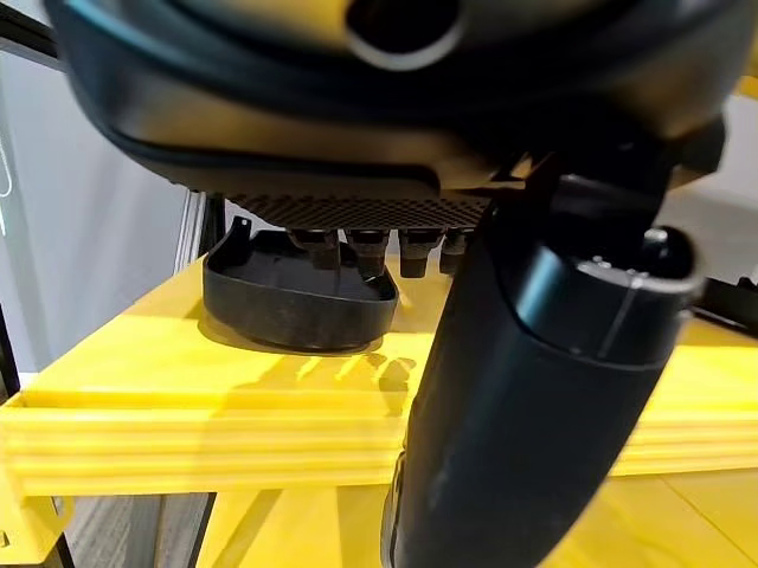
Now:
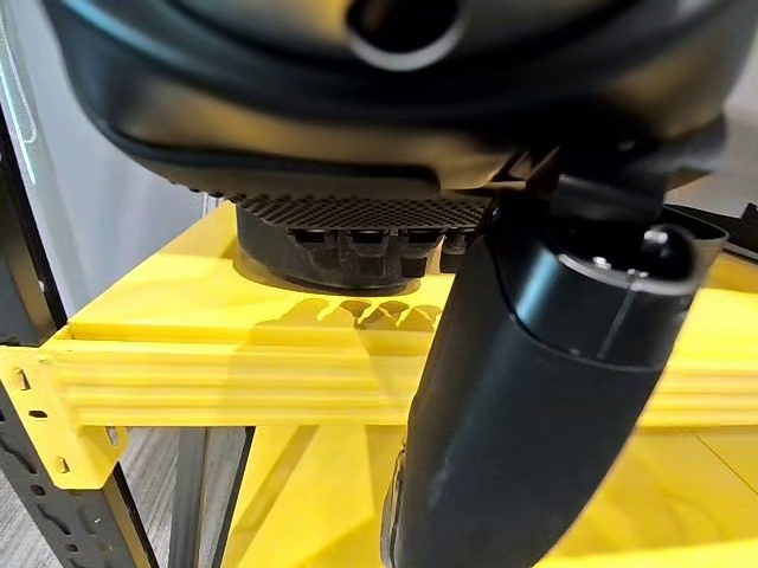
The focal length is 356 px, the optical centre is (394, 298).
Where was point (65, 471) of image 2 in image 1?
[5, 545]
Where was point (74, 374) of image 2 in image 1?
[23, 443]
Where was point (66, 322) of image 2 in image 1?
[19, 390]
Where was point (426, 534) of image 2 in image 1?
on the gripper
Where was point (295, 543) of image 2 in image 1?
out of view
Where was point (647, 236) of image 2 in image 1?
on the gripper
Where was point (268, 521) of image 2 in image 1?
out of view
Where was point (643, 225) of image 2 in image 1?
on the gripper
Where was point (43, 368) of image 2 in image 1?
out of view
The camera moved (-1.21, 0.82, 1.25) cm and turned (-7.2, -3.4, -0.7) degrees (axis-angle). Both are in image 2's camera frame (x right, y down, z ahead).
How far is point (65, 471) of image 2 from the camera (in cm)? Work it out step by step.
In image 1: (5, 545)
Lens distortion: too large to triangulate
Estimated depth: about 19.9 cm
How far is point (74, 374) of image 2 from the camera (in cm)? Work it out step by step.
In image 1: (23, 443)
Lens distortion: small
With the camera's turn undone = (23, 443) rotated by (7.2, 3.4, 0.7) degrees = (76, 383)
Shift in y = 383 - 374 = 9 px, too small to triangulate
Estimated depth: about 17.2 cm
